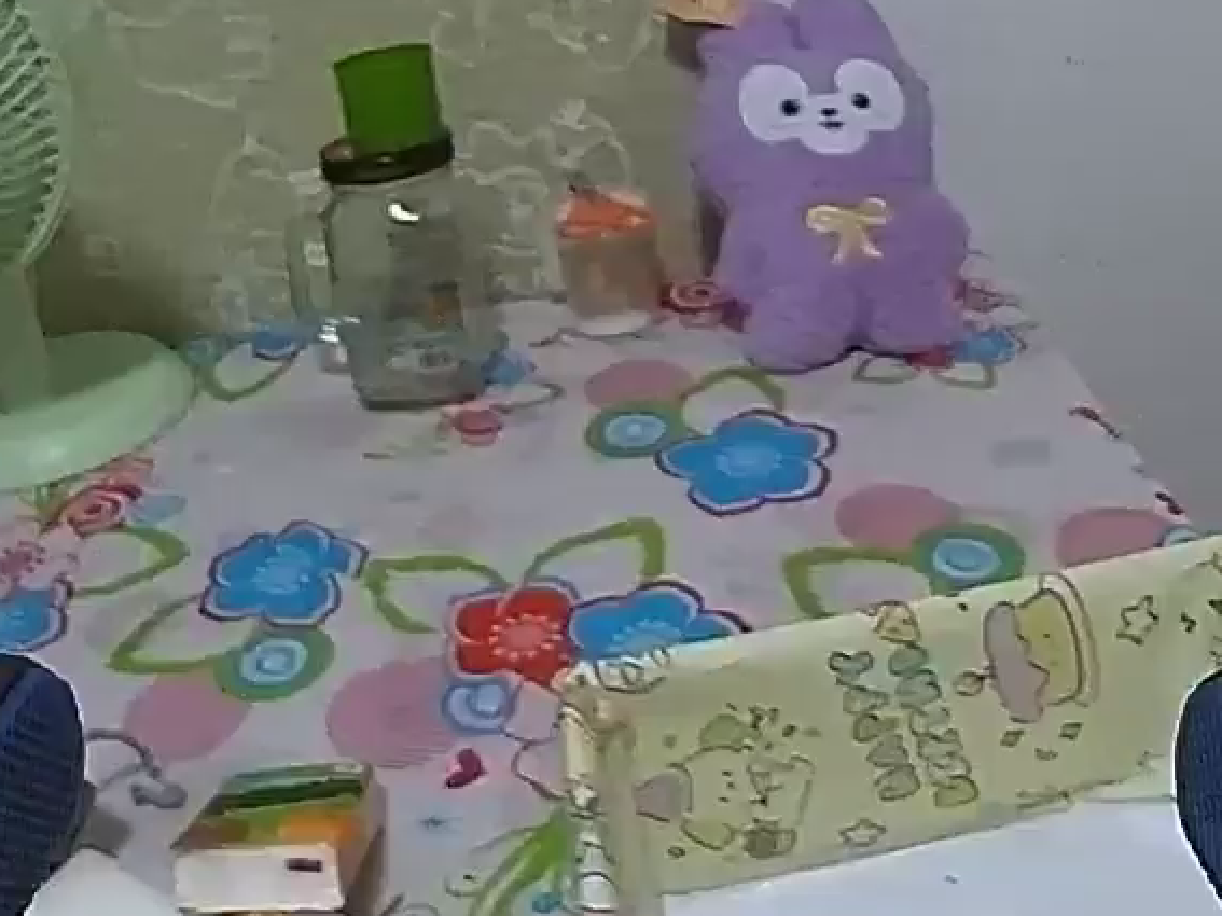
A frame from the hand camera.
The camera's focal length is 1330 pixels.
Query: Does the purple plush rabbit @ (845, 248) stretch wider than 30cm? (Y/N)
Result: N
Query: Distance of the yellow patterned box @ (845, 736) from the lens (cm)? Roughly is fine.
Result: 34cm, roughly.
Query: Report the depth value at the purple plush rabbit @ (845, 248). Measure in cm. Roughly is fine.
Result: The depth is 68cm.
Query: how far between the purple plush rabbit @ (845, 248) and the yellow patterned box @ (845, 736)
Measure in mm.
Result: Roughly 373mm in a straight line.
